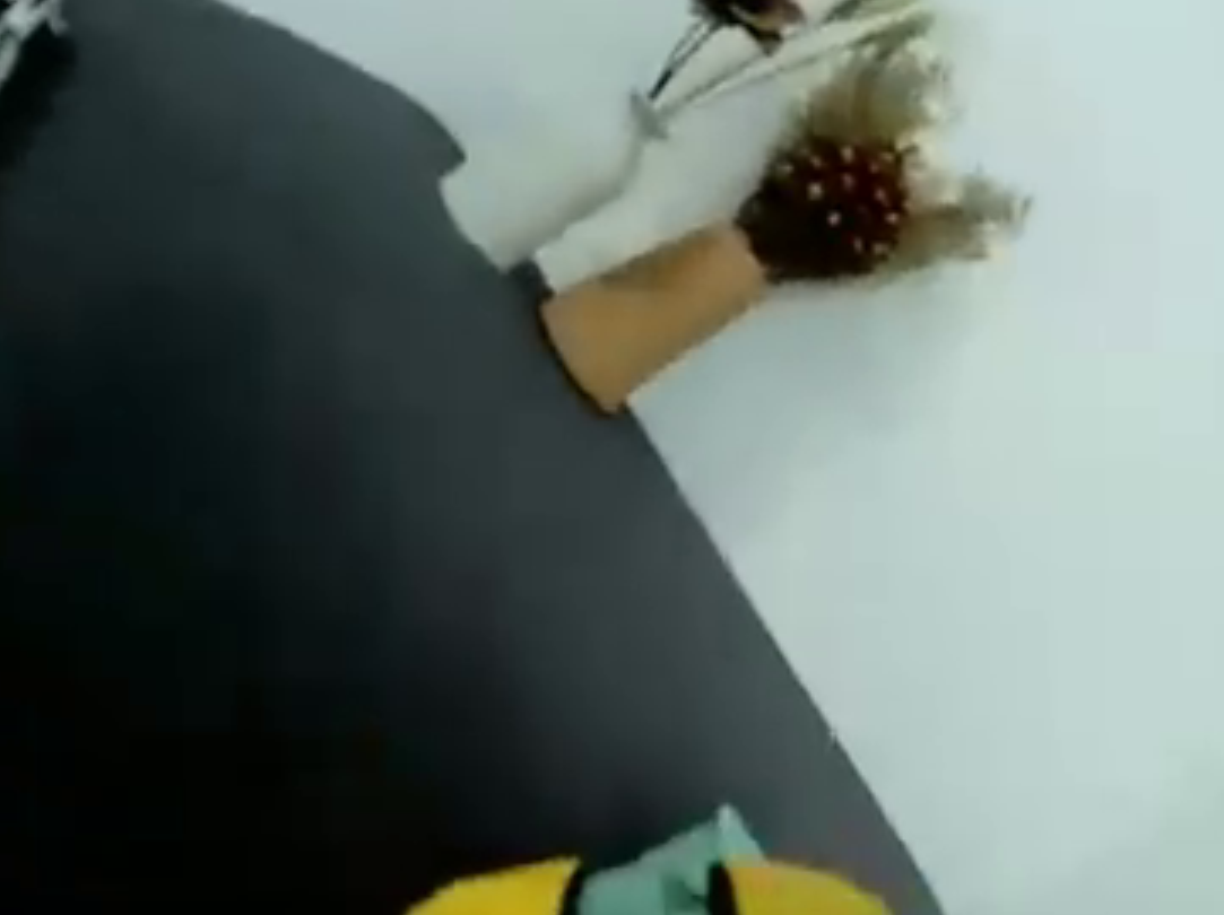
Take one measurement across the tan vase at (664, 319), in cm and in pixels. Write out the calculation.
True span ≈ 6.9 cm
Edge pixels: (632, 261), (683, 353)
Span in pixels = √((683 - 632)² + (353 - 261)²) = 105 px
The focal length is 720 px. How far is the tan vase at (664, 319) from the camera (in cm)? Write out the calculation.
Distance = focal length · true span / span in pixels = 720 · 6.9 / 105 = 47.3 cm
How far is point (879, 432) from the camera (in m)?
0.623
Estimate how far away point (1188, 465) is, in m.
0.626
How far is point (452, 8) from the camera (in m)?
0.485
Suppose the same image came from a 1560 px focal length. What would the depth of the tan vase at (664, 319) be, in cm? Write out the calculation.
Distance = focal length · true span / span in pixels = 1560 · 6.9 / 105 = 102.5 cm
